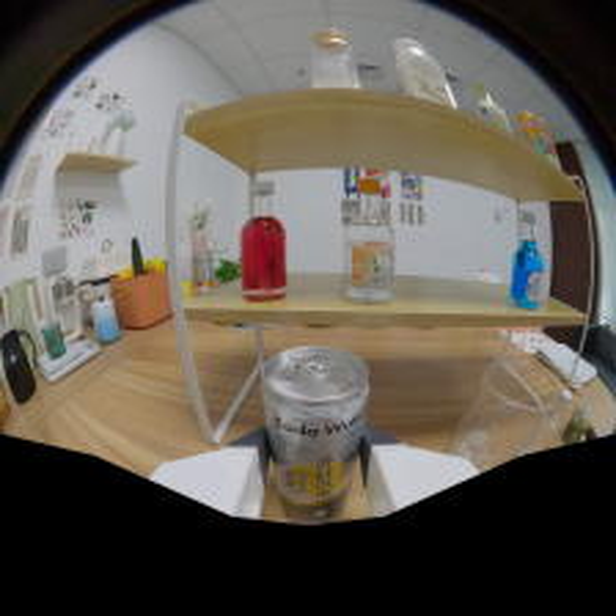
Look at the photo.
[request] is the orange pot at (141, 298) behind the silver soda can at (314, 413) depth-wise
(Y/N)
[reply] Y
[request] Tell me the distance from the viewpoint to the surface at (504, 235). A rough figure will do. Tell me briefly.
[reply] Looks like 65 inches.
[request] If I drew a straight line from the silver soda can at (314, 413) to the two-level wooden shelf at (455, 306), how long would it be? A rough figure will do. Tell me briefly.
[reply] It's about 6 inches.
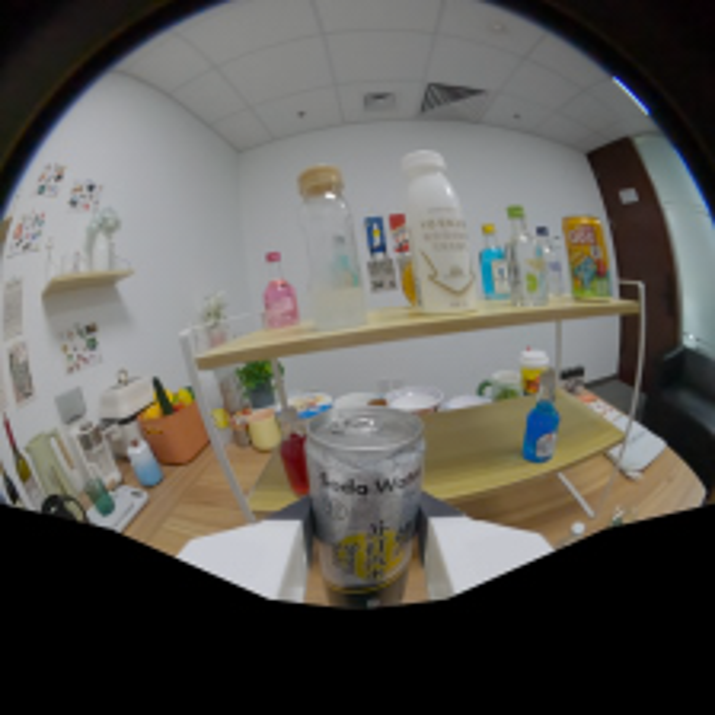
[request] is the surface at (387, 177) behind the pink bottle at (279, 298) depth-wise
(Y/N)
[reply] Y
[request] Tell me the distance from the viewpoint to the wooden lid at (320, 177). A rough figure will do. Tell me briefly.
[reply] Looks like 8 inches.
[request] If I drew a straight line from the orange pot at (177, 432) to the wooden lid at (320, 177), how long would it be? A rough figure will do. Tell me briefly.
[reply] It's about 27 inches.
